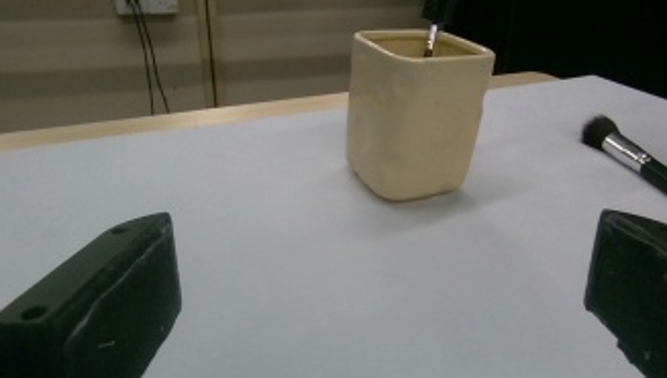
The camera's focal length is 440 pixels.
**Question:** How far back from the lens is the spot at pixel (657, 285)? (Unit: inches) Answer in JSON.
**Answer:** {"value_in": 2.9}

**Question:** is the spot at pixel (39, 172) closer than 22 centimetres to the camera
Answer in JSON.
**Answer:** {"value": false}

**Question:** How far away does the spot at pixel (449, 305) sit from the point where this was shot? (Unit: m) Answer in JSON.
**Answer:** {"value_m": 0.245}

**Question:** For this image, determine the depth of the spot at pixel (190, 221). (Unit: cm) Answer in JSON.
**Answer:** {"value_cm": 30.2}

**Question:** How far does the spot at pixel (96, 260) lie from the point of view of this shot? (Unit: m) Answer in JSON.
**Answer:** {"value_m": 0.071}

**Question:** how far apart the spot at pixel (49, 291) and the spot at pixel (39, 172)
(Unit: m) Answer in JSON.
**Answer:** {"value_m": 0.344}

